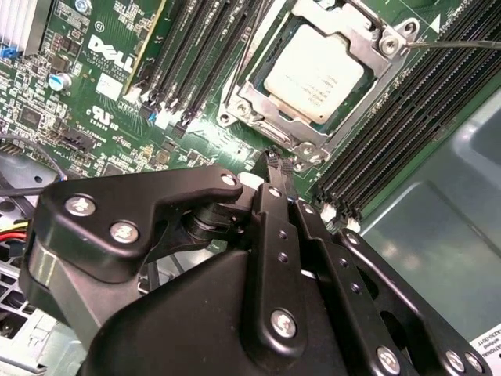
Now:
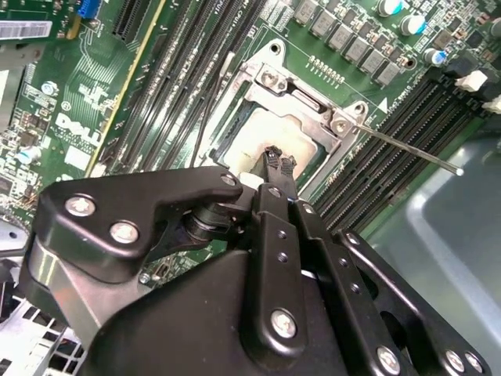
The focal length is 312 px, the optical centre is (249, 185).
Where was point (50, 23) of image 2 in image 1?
out of view
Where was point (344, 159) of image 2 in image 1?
[389, 87]
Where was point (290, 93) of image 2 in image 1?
[341, 7]
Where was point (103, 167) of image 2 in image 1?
[138, 90]
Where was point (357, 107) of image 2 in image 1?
[407, 26]
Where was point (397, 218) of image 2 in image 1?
[442, 153]
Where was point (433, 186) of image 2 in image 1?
[482, 117]
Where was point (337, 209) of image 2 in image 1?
[379, 144]
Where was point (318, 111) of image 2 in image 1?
[369, 28]
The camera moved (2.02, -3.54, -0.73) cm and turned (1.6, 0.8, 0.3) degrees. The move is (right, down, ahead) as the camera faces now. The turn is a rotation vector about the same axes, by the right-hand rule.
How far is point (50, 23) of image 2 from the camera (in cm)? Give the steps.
In image 1: out of view, so can't triangulate
Depth by eye ≈ 12.7 cm
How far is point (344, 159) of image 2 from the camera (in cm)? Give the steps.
In image 1: (389, 87)
Lens distortion: small
With the camera's turn undone = (389, 87) rotated by (-1.6, -0.8, -0.3) degrees = (382, 96)
Parallax in y = 96 - 159 = -63 px
Pixels from centre = 96 - 185 = -89 px
Depth = (focal length × move down - pixels from centre × move ahead) / parallax = (312 × (-3.54) - (-89) × (-0.73)) / (-63) = (-1104.48 - 64.97) / (-63) = -1169.45 / (-63) = 18.6 cm
